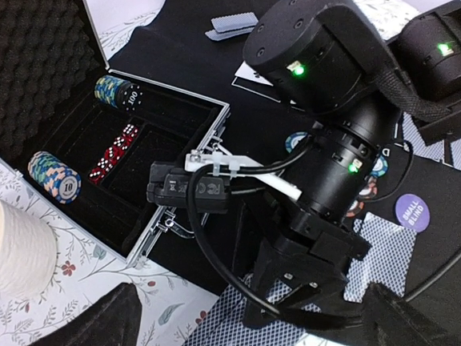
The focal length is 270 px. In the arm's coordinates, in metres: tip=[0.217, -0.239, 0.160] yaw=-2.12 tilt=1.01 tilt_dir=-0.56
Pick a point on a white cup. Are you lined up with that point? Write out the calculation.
White cup: pixel (20, 251)
Where the gripper would land, going straight down: (247, 310)
Offset right in the image ≈ -0.216 m
Offset up in the image ≈ 0.022 m
Image right, in the arm's axes = (cos(yaw), sin(yaw)) = (cos(-2.12), sin(-2.12)) = (-0.522, -0.853)
Image up, in the arm's axes = (-sin(yaw), cos(yaw)) = (0.853, -0.522)
Move = offset right × image right + offset up × image up = -0.216 × (-0.522, -0.853) + 0.022 × (0.853, -0.522) = (0.132, 0.173) m
Target = tip + move = (0.217, -0.239) + (0.132, 0.173) = (0.349, -0.066) m
Length of the move = √(0.132² + 0.173²) = 0.218 m
Lined up (within 0.02 m)? 0.218 ≥ 0.02, so no
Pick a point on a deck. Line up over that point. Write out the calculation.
Deck: pixel (229, 327)
Where the gripper would land, going straight down: (247, 310)
Offset right in the image ≈ -0.015 m
Offset up in the image ≈ -0.015 m
Image right, in the arm's axes = (cos(yaw), sin(yaw)) = (cos(-2.12), sin(-2.12)) = (-0.522, -0.853)
Image up, in the arm's axes = (-sin(yaw), cos(yaw)) = (0.853, -0.522)
Move = offset right × image right + offset up × image up = -0.015 × (-0.522, -0.853) + (-0.015) × (0.853, -0.522) = (-0.005, 0.021) m
Target = tip + move = (0.217, -0.239) + (-0.005, 0.021) = (0.212, -0.218) m
Length of the move = √((-0.005)² + 0.021²) = 0.022 m
Lined up before the move (within 0.02 m)? 0.022 ≥ 0.02, so no
